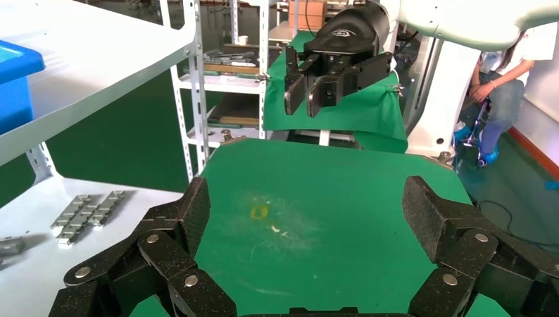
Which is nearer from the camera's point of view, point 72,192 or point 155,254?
point 155,254

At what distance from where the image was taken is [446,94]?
1.335m

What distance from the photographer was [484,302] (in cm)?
43.6

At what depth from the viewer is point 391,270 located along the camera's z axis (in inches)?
18.89

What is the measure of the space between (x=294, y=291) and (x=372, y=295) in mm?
114

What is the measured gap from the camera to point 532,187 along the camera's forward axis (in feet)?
7.442

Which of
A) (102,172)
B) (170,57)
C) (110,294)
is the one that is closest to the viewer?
(110,294)

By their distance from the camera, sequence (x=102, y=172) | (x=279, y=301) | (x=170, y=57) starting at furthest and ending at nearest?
(x=102, y=172)
(x=170, y=57)
(x=279, y=301)

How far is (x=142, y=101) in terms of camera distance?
119.45 inches

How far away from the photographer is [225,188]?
0.639 meters

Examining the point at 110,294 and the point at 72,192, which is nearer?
the point at 110,294

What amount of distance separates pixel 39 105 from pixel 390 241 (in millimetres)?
565

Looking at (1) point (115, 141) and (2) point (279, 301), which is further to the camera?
(1) point (115, 141)

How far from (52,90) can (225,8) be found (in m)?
4.692

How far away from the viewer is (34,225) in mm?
671

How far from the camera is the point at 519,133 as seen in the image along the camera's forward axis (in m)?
2.788

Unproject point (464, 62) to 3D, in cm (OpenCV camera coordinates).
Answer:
(76.7, -39.8, 126.0)

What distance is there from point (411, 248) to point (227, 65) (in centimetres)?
189.5

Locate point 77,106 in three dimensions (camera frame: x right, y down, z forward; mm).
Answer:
(-246, -64, 374)

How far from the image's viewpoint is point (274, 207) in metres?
0.595

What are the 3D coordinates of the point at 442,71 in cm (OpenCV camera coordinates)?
(69.6, -37.1, 130.0)

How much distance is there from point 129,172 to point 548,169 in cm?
319.5

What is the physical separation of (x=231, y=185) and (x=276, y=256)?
0.685ft
